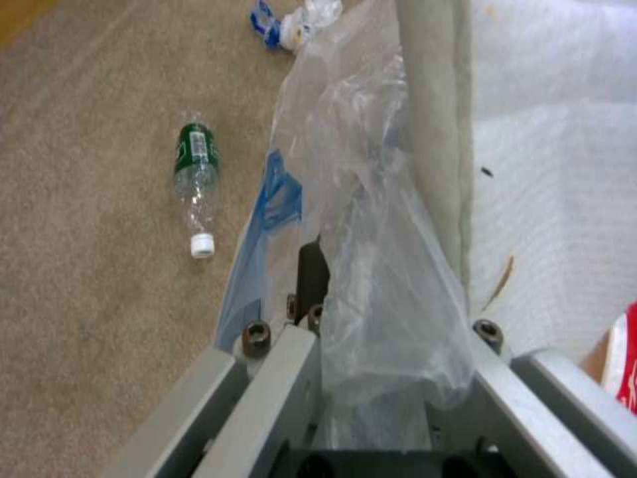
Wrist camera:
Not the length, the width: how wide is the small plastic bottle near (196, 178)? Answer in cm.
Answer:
5.2
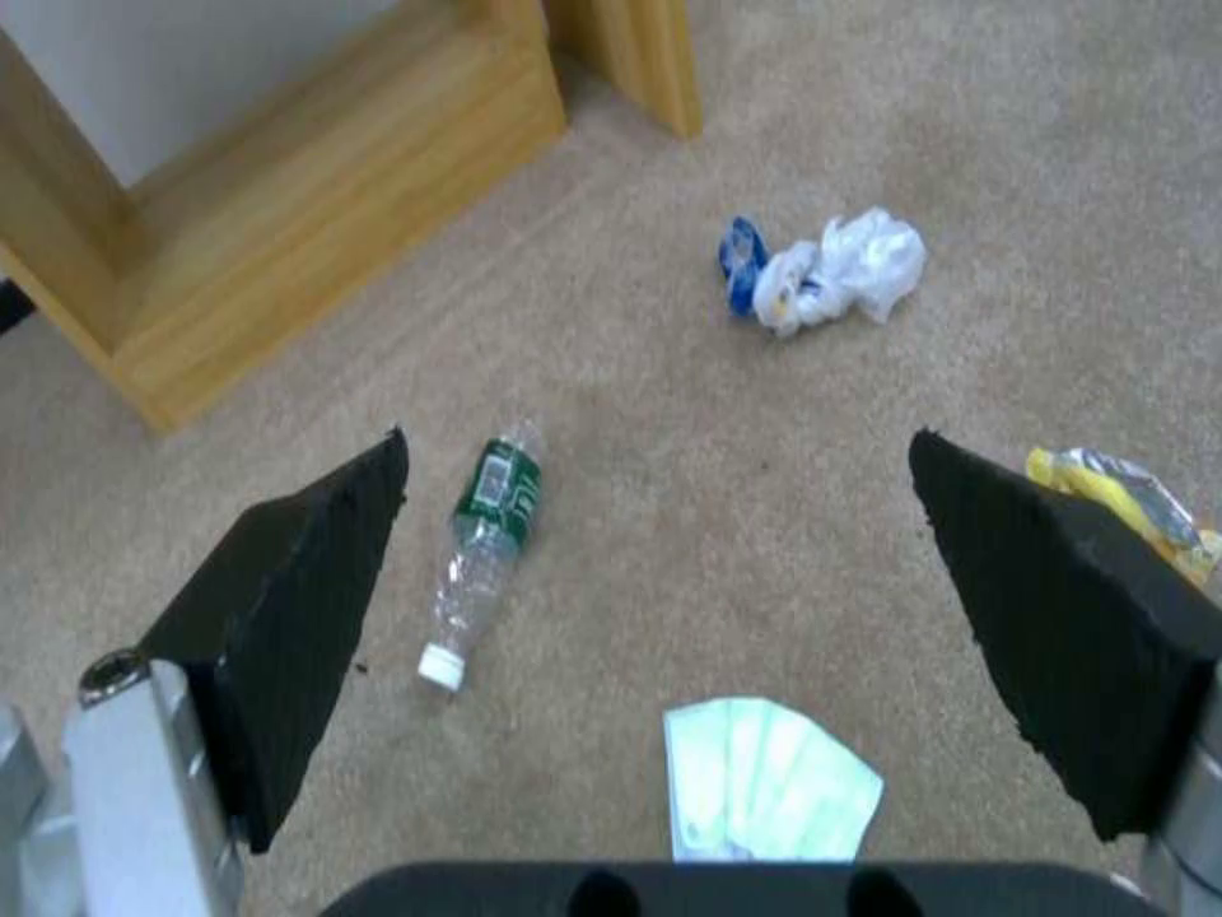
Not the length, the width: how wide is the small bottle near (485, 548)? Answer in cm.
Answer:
4.4
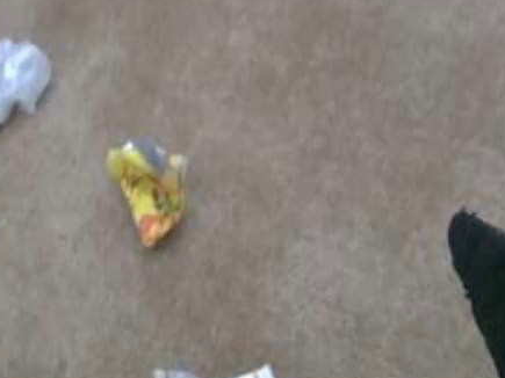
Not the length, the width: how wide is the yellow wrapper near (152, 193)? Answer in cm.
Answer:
6.0
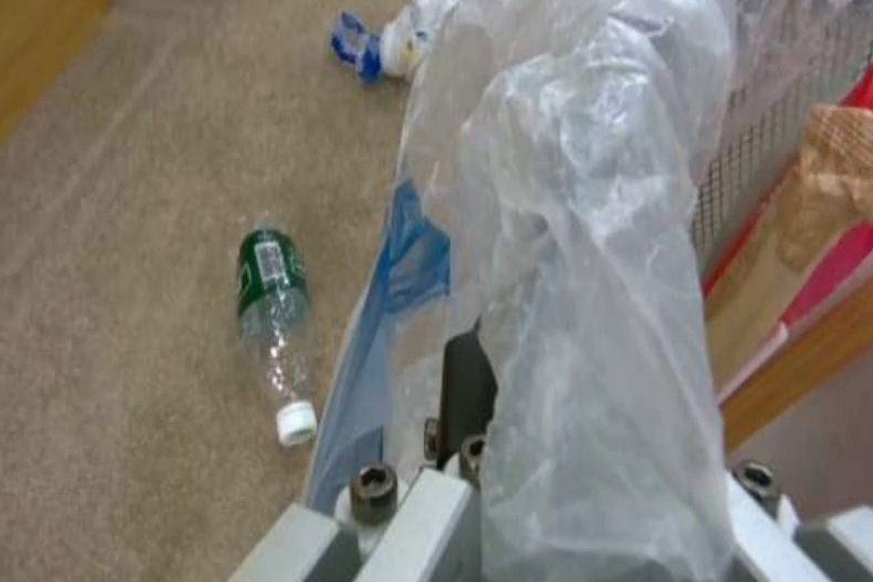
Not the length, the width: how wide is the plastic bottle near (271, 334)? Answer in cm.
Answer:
5.5
